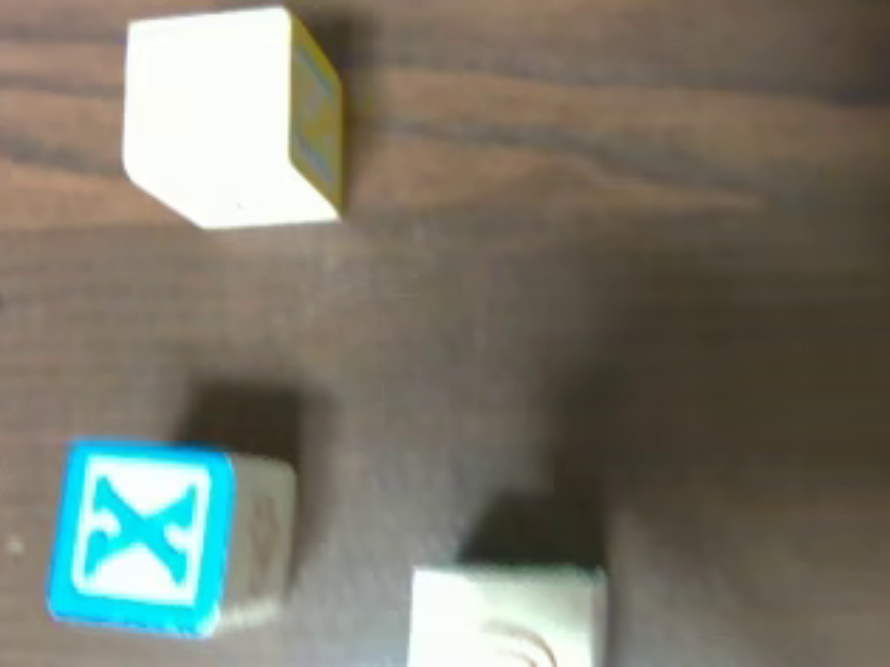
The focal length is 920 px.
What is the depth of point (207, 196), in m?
0.174
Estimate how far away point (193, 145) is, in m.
0.161
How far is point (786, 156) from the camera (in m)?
0.179
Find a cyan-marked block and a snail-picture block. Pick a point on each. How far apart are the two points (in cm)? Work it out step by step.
Cyan-marked block: pixel (179, 512), depth ~ 15.3 cm
Snail-picture block: pixel (507, 620), depth ~ 14.8 cm
Difference in the image plane ~ 5.8 cm
Depth difference = 15.3 - 14.8 = 0.5 cm
Distance = sqrt(difference in the image plane**2 + depth difference**2) = sqrt(5.8**2 + 0.5**2) = 5.8 cm
